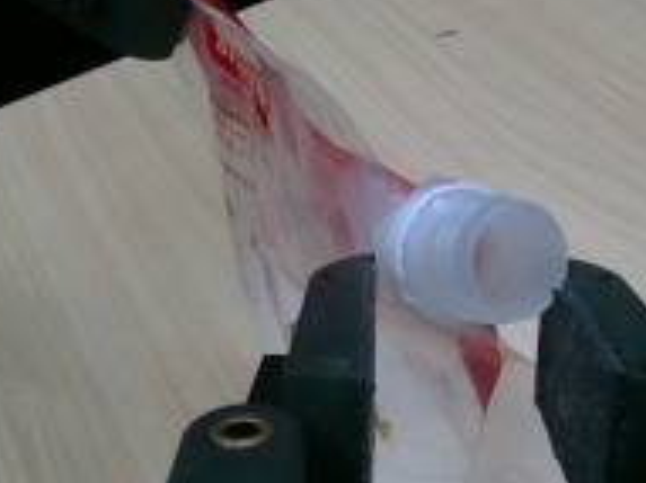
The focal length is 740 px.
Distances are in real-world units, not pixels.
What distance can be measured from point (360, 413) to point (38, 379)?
0.290m

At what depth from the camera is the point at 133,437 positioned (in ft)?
1.005

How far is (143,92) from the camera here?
461mm

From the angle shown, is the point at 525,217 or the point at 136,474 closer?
the point at 525,217

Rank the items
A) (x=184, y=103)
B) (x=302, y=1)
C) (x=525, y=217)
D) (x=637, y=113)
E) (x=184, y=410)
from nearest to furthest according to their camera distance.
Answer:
(x=525, y=217), (x=184, y=410), (x=637, y=113), (x=184, y=103), (x=302, y=1)

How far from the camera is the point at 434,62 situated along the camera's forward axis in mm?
447

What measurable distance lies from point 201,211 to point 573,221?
18.8 cm

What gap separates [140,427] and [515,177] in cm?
21.7

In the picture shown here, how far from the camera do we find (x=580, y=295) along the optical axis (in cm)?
8.9

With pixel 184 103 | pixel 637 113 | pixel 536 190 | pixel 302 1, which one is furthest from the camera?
pixel 302 1

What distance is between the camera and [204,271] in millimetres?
360

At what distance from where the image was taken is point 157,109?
449mm

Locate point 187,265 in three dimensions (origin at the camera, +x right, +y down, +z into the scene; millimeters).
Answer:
(-64, 12, 365)

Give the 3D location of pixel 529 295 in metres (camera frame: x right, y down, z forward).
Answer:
(0.027, 0.007, 0.094)

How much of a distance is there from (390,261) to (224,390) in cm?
21.8

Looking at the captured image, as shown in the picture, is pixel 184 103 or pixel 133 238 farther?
pixel 184 103

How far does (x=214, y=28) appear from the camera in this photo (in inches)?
7.02

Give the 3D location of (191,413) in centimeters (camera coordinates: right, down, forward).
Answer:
(-5.4, 7.2, 31.0)

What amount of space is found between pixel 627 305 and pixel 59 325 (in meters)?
0.309

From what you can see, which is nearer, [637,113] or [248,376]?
[248,376]

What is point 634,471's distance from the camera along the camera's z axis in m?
0.073

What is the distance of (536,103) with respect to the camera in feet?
1.347

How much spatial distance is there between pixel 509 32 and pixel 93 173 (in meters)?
0.264
